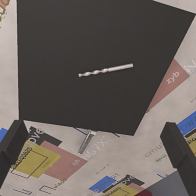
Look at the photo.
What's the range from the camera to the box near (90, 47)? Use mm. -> ~155 mm
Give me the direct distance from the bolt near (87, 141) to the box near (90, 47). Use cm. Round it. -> ~16 cm
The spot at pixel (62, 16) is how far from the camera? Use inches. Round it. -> ~5 in
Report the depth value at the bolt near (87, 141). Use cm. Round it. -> ~25 cm
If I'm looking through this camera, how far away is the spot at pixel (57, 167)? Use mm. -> ~300 mm
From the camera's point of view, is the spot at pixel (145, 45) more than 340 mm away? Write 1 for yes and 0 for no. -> 0
